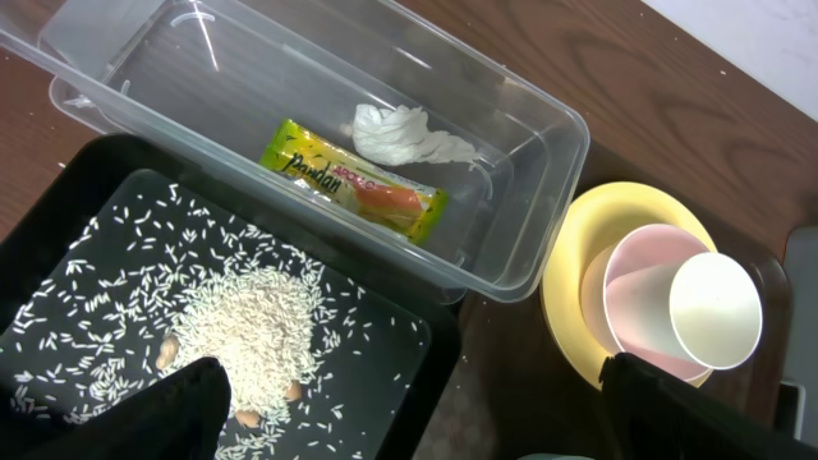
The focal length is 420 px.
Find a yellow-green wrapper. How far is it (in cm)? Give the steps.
Pixel: (352, 179)
Endpoints: (271, 139), (435, 221)
Size in pixels = √((435 - 271)² + (221 - 139)²) = 183 px
Physical size ≈ 13.3 cm
Distance from the camera = focal length · physical size / size in pixels = 420 · 13.3 / 183 = 30.5 cm
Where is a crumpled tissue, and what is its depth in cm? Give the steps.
Pixel: (403, 134)
Endpoints: (350, 134), (461, 138)
Size in pixels = √((461 - 350)² + (138 - 134)²) = 111 px
Physical size ≈ 8.6 cm
Distance from the camera = focal length · physical size / size in pixels = 420 · 8.6 / 111 = 32.5 cm
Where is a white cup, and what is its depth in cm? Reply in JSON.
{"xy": [713, 311], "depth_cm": 28.4}
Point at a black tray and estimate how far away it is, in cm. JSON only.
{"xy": [81, 251], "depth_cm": 27.2}
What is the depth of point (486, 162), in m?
0.344
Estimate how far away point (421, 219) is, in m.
0.310
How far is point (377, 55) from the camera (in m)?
0.302
